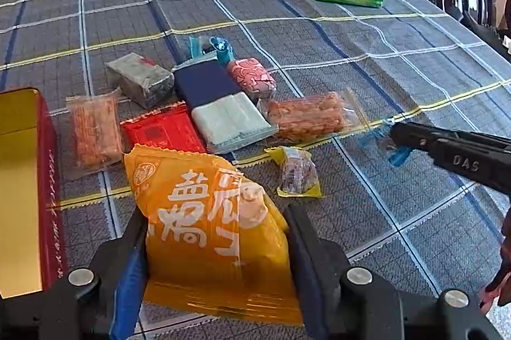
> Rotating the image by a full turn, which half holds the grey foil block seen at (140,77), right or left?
left
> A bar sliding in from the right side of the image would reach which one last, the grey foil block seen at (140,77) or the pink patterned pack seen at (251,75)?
the grey foil block
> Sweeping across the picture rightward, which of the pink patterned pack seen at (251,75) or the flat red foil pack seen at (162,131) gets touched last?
the pink patterned pack
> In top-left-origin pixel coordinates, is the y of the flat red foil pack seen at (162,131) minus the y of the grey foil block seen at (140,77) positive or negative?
positive
